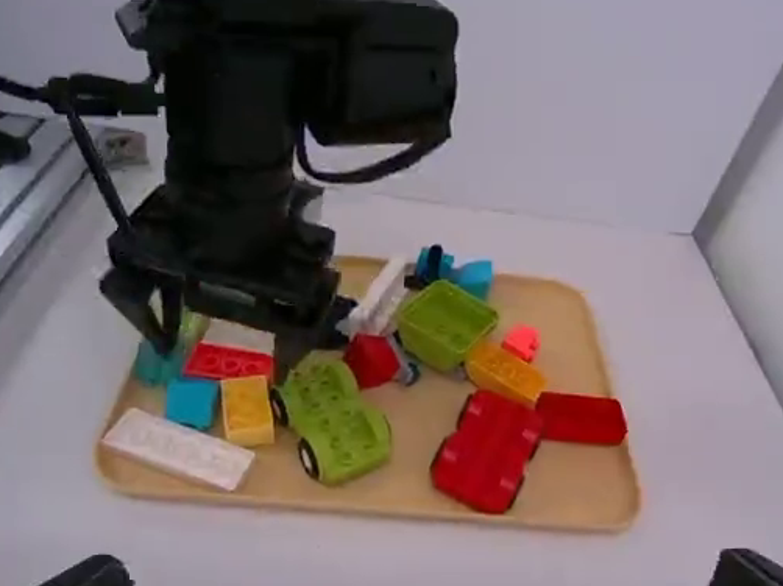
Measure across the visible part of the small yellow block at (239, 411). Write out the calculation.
Physical size ≈ 3.2 cm
Opposite edges: (223, 414), (270, 408)
Size in the image = √((270 - 223)² + (414 - 408)²) = 47 px
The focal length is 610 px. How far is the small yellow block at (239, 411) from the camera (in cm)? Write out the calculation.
Distance from the camera = focal length × physical size / size in the image = 610 × 3.2 / 47 = 41.5 cm
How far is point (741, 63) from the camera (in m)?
0.586
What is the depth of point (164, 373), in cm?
45.0
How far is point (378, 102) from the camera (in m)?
0.274
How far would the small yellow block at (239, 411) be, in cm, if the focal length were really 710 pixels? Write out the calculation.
Distance from the camera = focal length × physical size / size in the image = 710 × 3.2 / 47 = 48.3 cm
